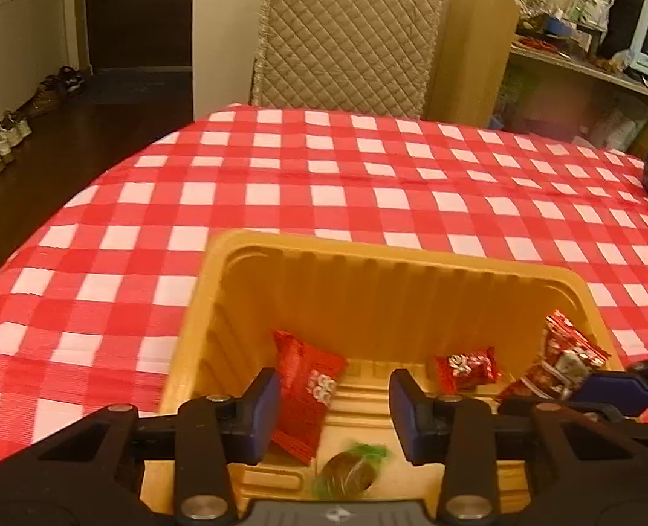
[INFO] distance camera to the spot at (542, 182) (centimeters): 46.0
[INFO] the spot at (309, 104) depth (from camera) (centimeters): 105.9
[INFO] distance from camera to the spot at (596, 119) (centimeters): 121.5
